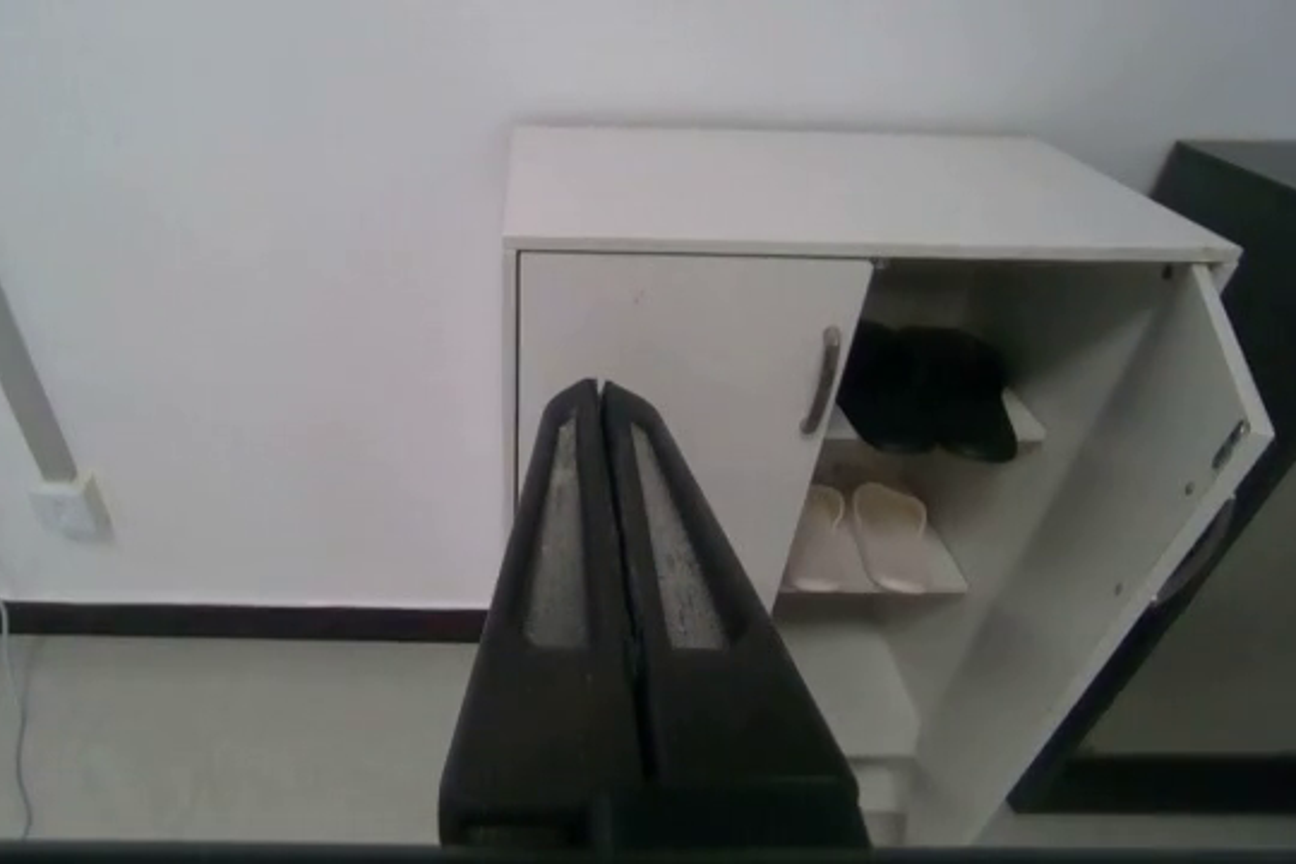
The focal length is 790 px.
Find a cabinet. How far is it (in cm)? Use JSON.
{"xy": [850, 193], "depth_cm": 54.0}
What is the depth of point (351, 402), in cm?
84.0
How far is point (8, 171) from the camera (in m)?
0.693
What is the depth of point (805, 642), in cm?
93.1
